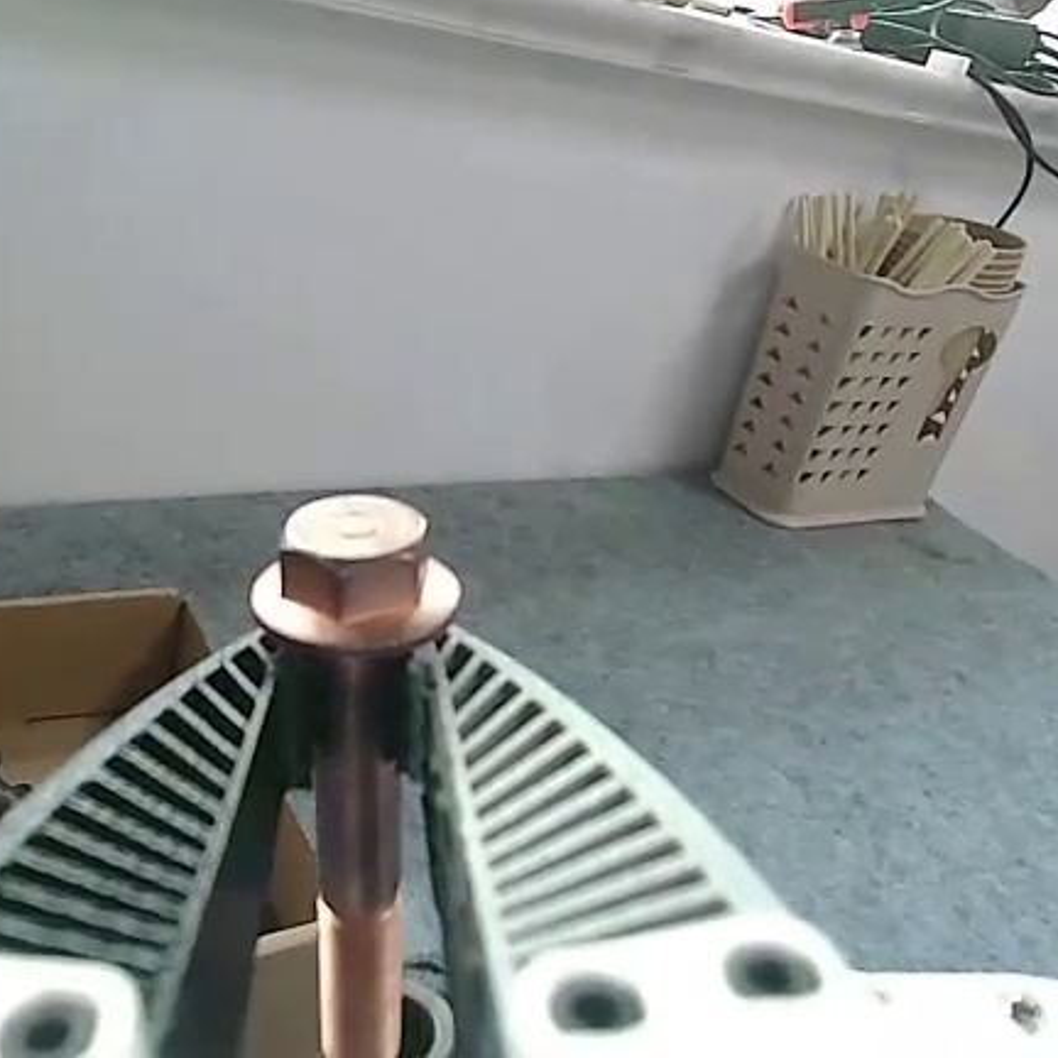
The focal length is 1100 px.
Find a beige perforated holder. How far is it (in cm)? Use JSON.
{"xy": [870, 366], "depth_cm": 61.2}
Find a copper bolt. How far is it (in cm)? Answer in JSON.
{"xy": [353, 591], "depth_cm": 10.4}
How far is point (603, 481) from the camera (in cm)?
67.6
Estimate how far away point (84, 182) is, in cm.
45.5
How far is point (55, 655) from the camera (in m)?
0.38
